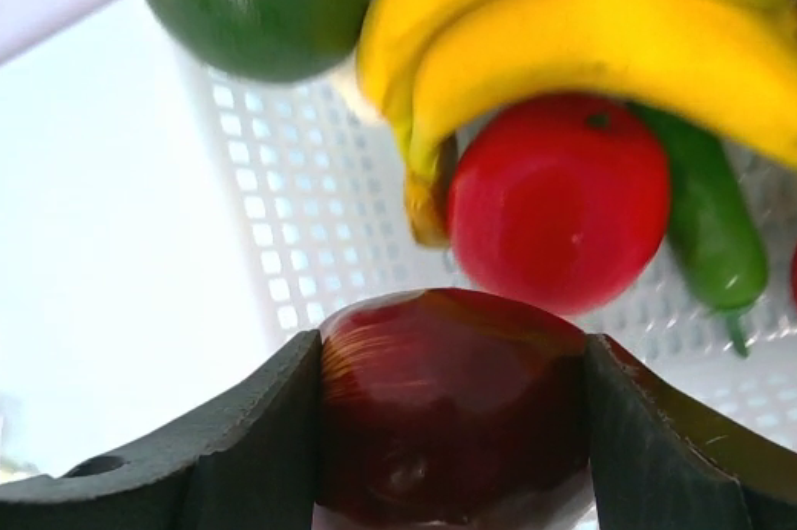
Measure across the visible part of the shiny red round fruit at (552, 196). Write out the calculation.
Real size ≈ 7.6 cm
Endpoints: (459, 165), (664, 234)
Size in the image = sqrt((664 - 459)^2 + (234 - 165)^2) = 216 px
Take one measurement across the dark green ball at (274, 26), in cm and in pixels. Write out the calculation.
Real size ≈ 6.5 cm
Endpoints: (163, 26), (360, 26)
Size in the image = 360 - 163 = 197 px
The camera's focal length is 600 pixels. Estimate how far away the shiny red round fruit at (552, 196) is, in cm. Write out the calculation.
Depth = focal length * real size / size in the image = 600 * 7.6 / 216 = 21.1 cm
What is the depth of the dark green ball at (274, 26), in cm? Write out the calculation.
Depth = focal length * real size / size in the image = 600 * 6.5 / 197 = 19.8 cm
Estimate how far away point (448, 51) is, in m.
0.20
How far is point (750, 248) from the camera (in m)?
0.22
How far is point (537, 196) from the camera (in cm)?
19.9
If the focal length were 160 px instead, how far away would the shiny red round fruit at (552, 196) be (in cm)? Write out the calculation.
Depth = focal length * real size / size in the image = 160 * 7.6 / 216 = 5.6 cm
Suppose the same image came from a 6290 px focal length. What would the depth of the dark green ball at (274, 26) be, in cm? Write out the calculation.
Depth = focal length * real size / size in the image = 6290 * 6.5 / 197 = 207.5 cm
